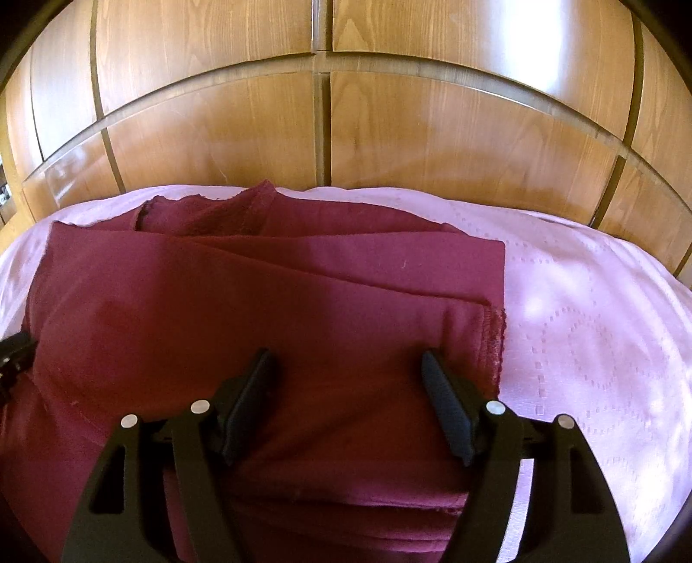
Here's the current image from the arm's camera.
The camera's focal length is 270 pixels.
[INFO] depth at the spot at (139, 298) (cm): 11.5
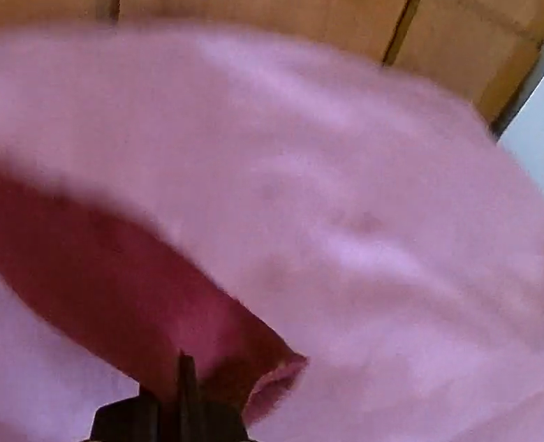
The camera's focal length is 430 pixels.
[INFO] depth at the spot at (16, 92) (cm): 26.8
